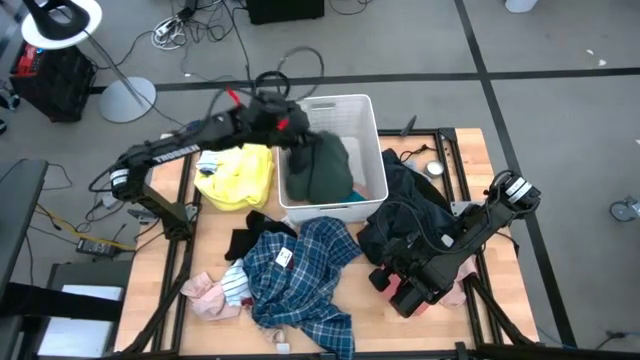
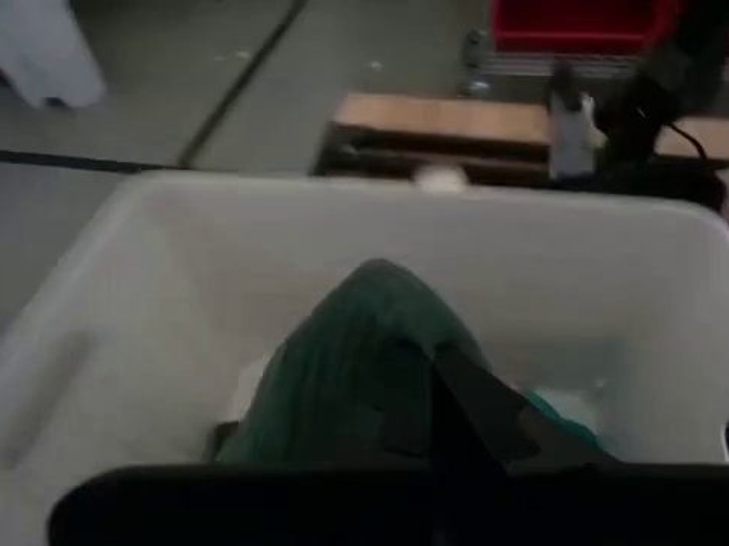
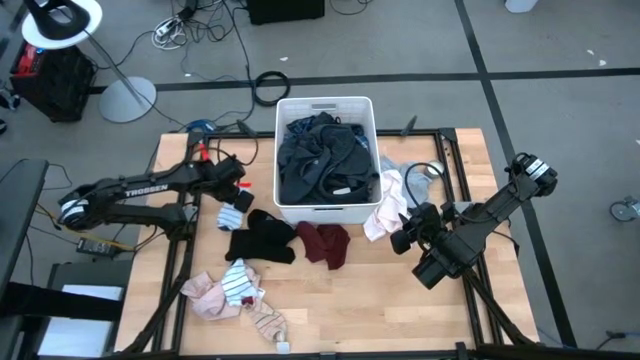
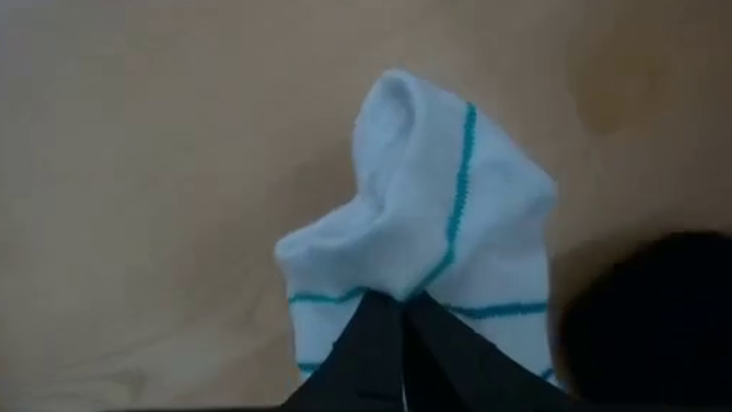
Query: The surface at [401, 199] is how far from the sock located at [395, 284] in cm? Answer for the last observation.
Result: 2.0 centimetres
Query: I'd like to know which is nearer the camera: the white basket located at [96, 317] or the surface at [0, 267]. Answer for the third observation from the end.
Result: the white basket located at [96, 317]
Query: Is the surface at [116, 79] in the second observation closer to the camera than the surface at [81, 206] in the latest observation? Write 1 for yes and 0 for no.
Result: 0
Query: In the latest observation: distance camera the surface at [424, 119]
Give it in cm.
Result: 11.7 centimetres
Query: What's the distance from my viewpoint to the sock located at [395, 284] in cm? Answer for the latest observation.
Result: 10.5 centimetres
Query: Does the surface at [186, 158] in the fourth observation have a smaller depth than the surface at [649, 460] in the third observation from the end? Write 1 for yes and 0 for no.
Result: 1
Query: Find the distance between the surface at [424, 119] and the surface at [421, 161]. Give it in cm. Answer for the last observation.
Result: 1.1 centimetres
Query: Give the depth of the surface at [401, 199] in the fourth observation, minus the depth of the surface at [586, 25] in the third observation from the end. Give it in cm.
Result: -151.5 centimetres
